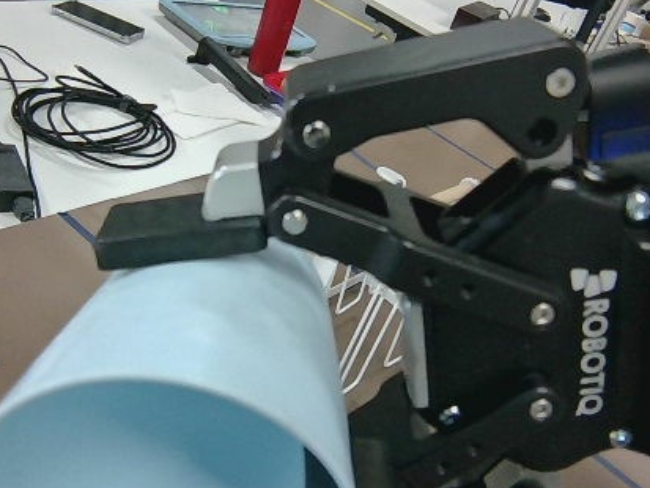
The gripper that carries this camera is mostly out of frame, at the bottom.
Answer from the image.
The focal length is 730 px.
1. What vertical correction in the tool frame aligns the tool tip with the light blue cup?
Up by 0.5 centimeters.
2. How far away along the pointing direction is the light blue cup from the gripper fingertips?
1.8 centimeters.
3. right of the claw: the light blue cup?
Nope.
